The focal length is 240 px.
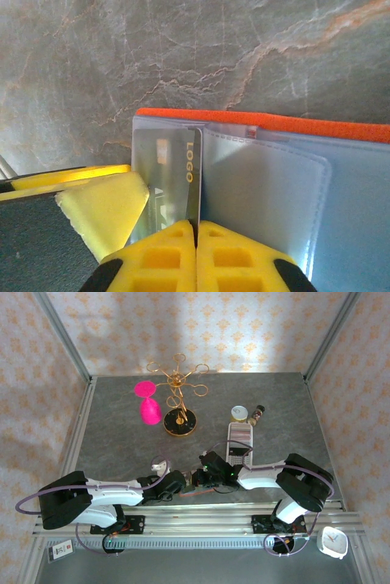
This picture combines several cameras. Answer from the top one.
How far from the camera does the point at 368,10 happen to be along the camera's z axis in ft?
0.208

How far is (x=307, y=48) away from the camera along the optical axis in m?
0.074

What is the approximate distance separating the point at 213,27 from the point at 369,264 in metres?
0.094

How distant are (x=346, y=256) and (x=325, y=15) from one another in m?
0.070

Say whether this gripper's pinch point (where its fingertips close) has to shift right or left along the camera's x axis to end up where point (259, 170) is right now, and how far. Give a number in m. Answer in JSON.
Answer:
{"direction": "right", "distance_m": 0.020}

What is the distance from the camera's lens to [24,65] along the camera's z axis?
25.7cm

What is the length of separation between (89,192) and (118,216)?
0.016m

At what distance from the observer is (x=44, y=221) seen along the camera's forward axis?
81 mm

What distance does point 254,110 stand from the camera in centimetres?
8.8

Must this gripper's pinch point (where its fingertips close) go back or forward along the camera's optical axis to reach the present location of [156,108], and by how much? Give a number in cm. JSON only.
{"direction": "forward", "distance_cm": 2.9}

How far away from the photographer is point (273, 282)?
54 millimetres

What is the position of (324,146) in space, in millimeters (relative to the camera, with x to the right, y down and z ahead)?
(37, 1, 69)

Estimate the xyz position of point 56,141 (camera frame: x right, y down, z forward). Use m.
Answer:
(-0.131, -0.002, 0.219)

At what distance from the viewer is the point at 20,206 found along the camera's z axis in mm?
78

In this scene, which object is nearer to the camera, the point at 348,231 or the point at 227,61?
the point at 348,231

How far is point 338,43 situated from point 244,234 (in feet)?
0.223

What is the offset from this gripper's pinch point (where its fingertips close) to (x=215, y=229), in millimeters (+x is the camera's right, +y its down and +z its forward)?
(6, -6, -11)

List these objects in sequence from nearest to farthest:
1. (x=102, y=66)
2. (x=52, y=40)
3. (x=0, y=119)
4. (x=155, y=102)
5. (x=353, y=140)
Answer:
1. (x=353, y=140)
2. (x=155, y=102)
3. (x=102, y=66)
4. (x=52, y=40)
5. (x=0, y=119)

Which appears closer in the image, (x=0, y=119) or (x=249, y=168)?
(x=249, y=168)

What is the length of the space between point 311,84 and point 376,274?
0.056 metres

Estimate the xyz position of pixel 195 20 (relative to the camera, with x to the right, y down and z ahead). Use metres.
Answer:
(-0.001, -0.053, 0.101)

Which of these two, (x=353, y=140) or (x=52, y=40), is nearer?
(x=353, y=140)

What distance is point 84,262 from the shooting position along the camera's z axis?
86 mm

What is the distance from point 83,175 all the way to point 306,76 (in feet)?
0.388

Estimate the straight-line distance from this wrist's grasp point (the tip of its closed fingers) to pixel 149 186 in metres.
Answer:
0.038

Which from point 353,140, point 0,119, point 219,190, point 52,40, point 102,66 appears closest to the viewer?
point 353,140

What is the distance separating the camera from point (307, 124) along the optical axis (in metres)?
0.074
